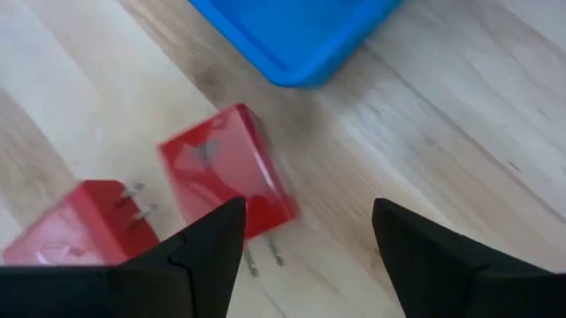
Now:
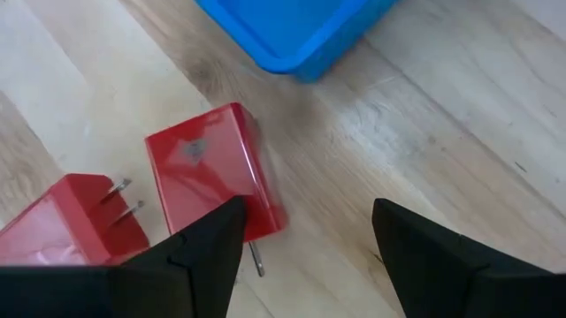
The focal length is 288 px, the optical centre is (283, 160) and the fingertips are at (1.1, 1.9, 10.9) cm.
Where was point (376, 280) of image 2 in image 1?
[379, 277]
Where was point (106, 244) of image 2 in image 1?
[122, 246]
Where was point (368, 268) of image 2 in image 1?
[371, 265]
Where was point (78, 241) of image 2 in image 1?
[95, 244]
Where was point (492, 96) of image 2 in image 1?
[486, 99]
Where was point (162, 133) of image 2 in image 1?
[175, 142]
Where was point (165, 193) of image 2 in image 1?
[181, 198]
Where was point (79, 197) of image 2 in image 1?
[95, 202]
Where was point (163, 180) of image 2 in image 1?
[178, 186]
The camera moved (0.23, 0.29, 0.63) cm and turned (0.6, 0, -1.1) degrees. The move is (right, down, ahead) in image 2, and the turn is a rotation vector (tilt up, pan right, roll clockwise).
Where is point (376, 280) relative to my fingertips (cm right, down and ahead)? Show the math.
Same point in image 1: (379, 277)
Lens distortion: small
With the camera's turn undone = (379, 277) rotated by (-0.6, 0, 1.1) degrees = (377, 282)
Shift in y = 282 − 280 = 2 px, too small to triangulate
Estimated depth ≈ 12.1 cm
Right of the camera = (x − centre x) × depth / focal length = (376 − 283) × 12.1 / 288 = 3.9 cm
Down from the camera = (y − centre y) × depth / focal length = (280 − 160) × 12.1 / 288 = 5.0 cm
Offset = (right, down, depth) − fingertips = (3.9, 5.0, 12.1) − (1.1, 1.9, 10.9) = (2.8, 3.1, 1.2) cm
Between the fingers? no
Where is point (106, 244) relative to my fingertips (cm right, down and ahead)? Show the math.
Same point in image 1: (122, 246)
Lens distortion: small
With the camera's turn undone = (122, 246) rotated by (-0.6, 0, 1.1) degrees = (120, 246)
Shift in x = 120 − 106 = 14 px
Pixels from centre = 120 − 283 = -163 px
Depth = (focal length × move right − pixels from centre × move ahead) / shift = (288 × 0.23 − (-163) × 0.63) / 14 = (66.24 − (-102.69)) / 14 = 168.93 / 14 = 12.1 cm
Right of the camera = (x − centre x) × depth / focal length = (106 − 283) × 12.1 / 288 = -7.4 cm
Down from the camera = (y − centre y) × depth / focal length = (244 − 160) × 12.1 / 288 = 3.5 cm
Offset = (right, down, depth) − fingertips = (-7.4, 3.5, 12.1) − (1.1, 1.9, 10.9) = (-8.5, 1.6, 1.2) cm
Between the fingers? no
